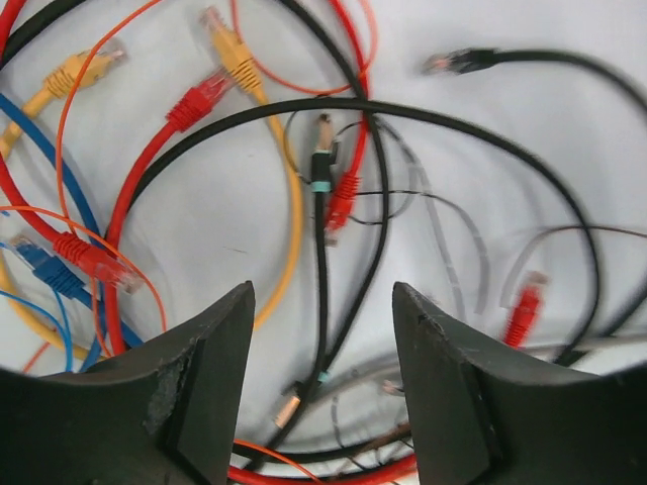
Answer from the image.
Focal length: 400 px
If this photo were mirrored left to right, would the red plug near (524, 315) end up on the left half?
yes
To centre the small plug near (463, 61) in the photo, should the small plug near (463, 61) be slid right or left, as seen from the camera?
left
